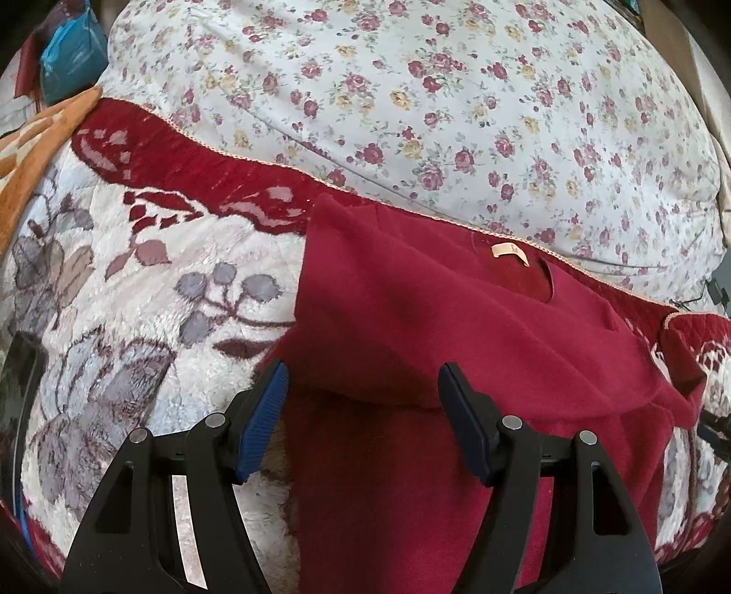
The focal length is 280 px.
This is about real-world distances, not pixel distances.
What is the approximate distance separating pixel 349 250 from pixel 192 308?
110 millimetres

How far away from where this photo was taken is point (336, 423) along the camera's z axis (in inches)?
5.10

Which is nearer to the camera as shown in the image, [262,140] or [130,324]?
[130,324]

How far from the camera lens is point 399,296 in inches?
6.09

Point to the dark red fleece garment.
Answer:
(457, 329)

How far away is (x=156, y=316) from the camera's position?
14.3 centimetres

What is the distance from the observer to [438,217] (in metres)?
0.337

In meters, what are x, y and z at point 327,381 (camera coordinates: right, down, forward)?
(-0.017, 0.040, 0.133)

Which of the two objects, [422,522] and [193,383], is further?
[193,383]

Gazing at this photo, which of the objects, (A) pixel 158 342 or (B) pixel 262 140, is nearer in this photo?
(A) pixel 158 342

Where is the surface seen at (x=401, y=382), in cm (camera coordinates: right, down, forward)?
(2.0, 4.1, 13.4)

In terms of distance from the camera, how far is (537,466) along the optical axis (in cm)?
5.3

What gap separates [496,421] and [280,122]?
36.5cm

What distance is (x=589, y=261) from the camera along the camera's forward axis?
332mm

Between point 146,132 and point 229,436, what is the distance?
0.391 m

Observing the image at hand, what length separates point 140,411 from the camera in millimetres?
108

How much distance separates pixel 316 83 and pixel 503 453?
1.261 feet

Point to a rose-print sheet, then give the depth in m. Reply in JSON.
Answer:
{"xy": [457, 114], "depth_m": 0.274}

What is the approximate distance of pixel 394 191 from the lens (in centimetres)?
32.6

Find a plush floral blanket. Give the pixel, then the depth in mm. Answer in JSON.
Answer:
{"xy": [136, 320], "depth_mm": 139}
